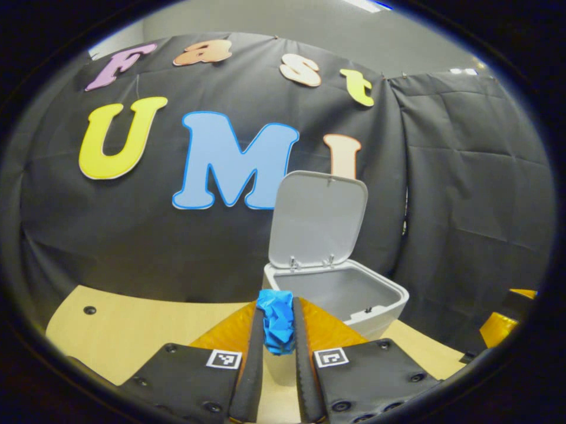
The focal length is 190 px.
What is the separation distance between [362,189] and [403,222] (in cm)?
62.1

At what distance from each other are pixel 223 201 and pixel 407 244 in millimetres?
859

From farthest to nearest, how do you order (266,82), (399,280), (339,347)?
(399,280) → (266,82) → (339,347)

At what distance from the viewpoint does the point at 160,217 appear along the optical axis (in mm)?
476

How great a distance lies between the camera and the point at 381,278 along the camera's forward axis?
32.1cm

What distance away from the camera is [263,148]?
575 millimetres

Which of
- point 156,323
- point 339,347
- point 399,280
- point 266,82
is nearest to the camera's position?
point 339,347

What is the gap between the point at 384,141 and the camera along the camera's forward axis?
0.789 m

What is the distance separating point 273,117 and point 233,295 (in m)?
0.742

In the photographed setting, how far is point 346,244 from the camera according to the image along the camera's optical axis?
41.2 centimetres

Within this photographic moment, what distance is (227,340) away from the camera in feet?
0.235

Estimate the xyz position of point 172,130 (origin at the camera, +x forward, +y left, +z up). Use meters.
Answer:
(0.452, 0.332, 0.286)

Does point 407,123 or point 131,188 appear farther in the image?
point 407,123

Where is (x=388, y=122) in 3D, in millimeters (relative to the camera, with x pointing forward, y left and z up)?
(791, -573, 544)

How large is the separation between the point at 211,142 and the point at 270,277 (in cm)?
45.3

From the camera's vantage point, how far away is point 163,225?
1.587 feet

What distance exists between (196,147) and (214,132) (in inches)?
3.03

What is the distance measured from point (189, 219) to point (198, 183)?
0.128 meters

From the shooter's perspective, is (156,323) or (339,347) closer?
(339,347)

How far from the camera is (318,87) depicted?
640 mm

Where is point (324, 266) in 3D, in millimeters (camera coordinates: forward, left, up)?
(401, -94, -139)

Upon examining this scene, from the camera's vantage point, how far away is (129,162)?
40.7 centimetres

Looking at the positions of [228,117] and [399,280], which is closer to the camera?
[228,117]
